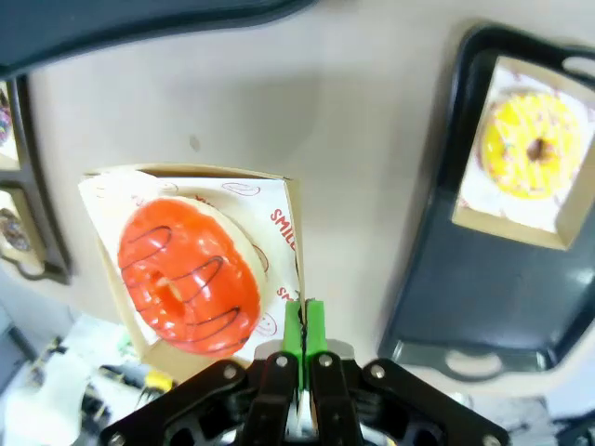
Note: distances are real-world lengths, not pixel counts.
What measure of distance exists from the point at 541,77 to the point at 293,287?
0.757 ft

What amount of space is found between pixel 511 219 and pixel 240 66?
278mm

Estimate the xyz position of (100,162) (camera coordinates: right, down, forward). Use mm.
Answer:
(-238, -81, 346)

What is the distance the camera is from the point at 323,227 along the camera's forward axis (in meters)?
0.333

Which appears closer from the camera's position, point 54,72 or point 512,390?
point 54,72

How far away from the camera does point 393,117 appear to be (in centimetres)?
25.9

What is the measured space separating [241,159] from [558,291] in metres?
0.387

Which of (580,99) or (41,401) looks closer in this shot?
(580,99)

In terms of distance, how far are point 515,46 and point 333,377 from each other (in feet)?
0.860

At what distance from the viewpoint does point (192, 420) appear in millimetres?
82

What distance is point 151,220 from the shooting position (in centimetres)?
13.0

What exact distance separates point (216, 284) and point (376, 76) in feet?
0.674

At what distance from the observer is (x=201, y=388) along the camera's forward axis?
8.9cm

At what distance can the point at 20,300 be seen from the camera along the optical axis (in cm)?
230.2

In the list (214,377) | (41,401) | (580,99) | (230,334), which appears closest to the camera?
(214,377)

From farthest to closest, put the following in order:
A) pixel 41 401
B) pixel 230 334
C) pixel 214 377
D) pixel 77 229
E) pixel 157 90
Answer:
pixel 41 401
pixel 77 229
pixel 157 90
pixel 230 334
pixel 214 377

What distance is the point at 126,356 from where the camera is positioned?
75.9 centimetres

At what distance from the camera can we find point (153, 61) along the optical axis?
10.63 inches

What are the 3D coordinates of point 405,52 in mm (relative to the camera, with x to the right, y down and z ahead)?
(80, -138, 228)

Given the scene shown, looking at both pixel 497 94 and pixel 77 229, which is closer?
pixel 497 94

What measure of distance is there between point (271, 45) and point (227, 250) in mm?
196

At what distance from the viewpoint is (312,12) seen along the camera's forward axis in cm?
22.5

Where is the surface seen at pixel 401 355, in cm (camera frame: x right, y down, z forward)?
(12.4, 15.6, 39.2)
